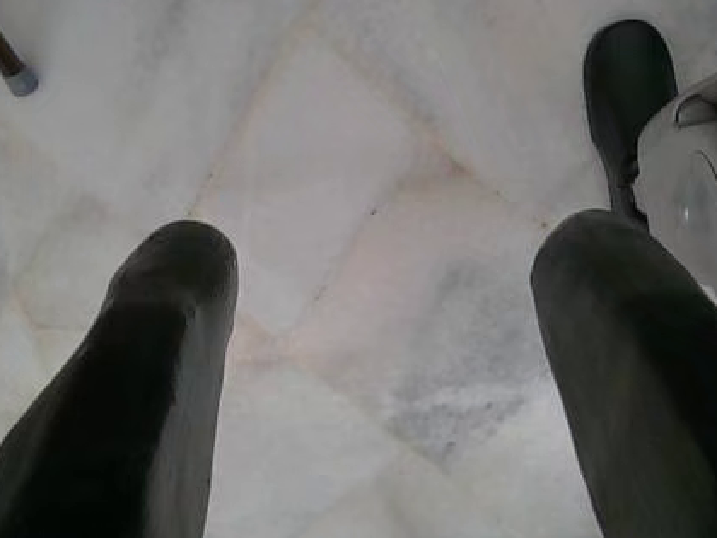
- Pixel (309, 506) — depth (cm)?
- 71.9cm
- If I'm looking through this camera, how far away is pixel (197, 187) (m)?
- 0.630m
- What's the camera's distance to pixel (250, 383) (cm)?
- 68.8cm
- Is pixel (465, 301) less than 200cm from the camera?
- yes
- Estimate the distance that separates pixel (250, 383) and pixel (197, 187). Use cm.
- 20.4cm
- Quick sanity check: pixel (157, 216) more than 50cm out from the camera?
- yes
